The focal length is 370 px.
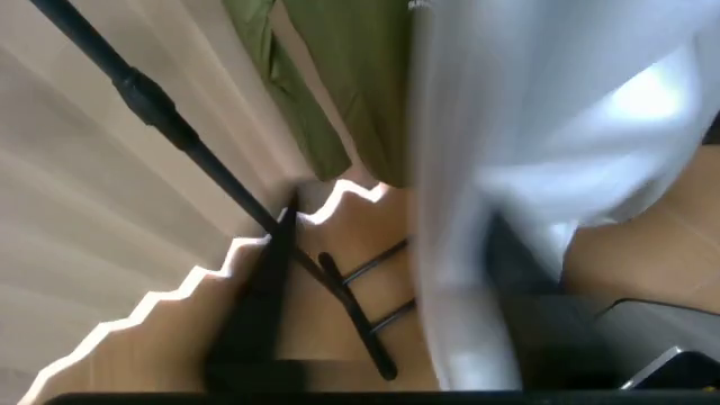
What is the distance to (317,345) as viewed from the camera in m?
0.93

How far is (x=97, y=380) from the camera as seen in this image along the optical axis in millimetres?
1003

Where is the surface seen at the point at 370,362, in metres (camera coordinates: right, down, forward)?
(0.040, 0.390, 0.878)

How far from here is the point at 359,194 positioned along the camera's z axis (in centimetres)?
115.8

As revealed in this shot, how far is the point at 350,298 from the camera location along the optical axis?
3.186 ft

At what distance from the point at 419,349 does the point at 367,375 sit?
137 mm

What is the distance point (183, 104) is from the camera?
694 mm

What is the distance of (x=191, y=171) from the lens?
0.78m

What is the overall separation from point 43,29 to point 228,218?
0.52 meters

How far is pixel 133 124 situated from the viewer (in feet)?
2.17

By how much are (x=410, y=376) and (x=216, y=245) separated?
23.07 inches

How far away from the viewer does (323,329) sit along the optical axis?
94.5 centimetres

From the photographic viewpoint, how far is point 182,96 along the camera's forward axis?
2.230ft

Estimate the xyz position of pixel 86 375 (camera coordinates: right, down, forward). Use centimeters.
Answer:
(-74.8, 48.9, 101.6)

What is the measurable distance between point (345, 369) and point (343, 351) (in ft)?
0.14

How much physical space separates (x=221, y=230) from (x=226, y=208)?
0.243ft

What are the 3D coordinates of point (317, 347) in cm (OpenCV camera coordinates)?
(-9.3, 37.2, 92.9)
